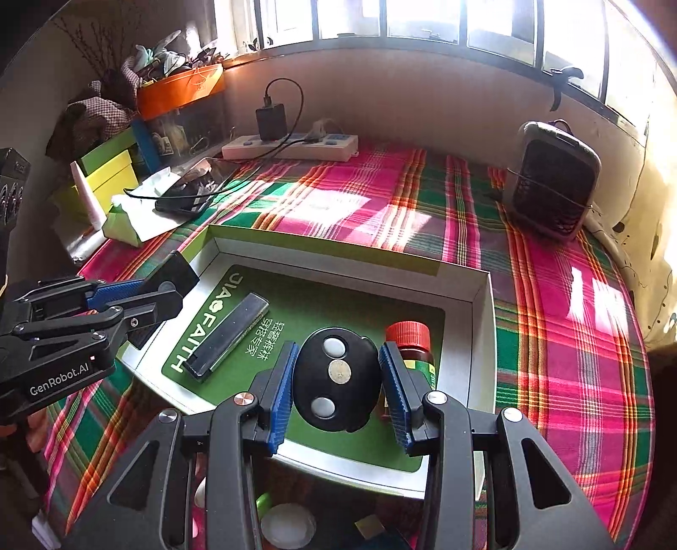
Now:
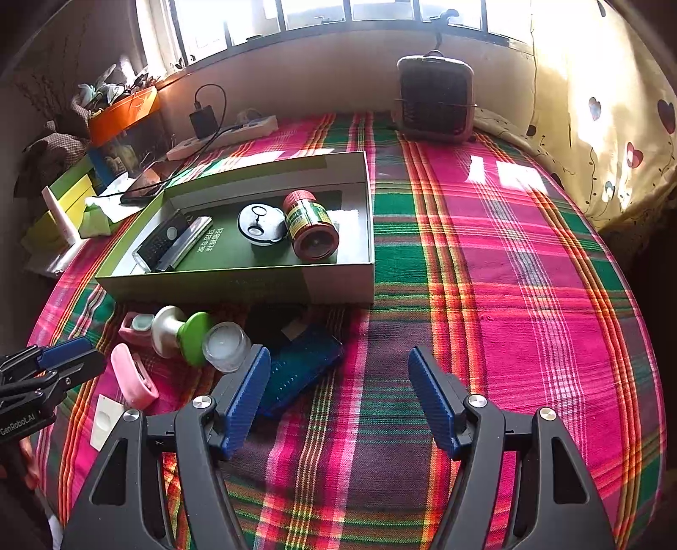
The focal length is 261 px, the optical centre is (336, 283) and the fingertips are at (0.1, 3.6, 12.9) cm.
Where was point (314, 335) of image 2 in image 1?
[388, 537]
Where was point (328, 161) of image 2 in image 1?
[441, 269]
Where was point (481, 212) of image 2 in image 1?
[574, 372]
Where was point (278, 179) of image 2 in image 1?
[368, 267]
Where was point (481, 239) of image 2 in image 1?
[566, 416]
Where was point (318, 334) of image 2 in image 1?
[392, 536]
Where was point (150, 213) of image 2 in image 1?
[188, 255]
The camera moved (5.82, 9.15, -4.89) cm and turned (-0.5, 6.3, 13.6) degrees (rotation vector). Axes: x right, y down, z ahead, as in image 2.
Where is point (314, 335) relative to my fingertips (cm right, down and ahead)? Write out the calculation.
Same point in image 1: (388, 537)
Lens distortion: too large to triangulate
Depth ≈ 13.5 cm
Right of the camera = (x - centre x) · depth / focal length = (314 - 336) · 13.5 / 261 = -1.1 cm
Down from the camera = (y - centre y) · depth / focal length = (335 - 283) · 13.5 / 261 = 2.7 cm
From the fingertips = (right, down, depth) - fingertips = (-1.1, 2.7, 13.5) - (0.1, 3.6, 12.9) = (-1.2, -0.9, 0.6) cm
Is that point where the fingertips would close? maybe
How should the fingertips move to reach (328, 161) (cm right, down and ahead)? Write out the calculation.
Same point in image 1: (441, 269)
Lens distortion: too large to triangulate
Depth ≈ 23.1 cm
Right of the camera ≈ -0.8 cm
Down from the camera ≈ -11.8 cm
From the fingertips = (right, down, depth) - fingertips = (-0.8, -11.8, 23.1) - (0.1, 3.6, 12.9) = (-0.9, -15.4, 10.2) cm
Is that point where the fingertips would close? no
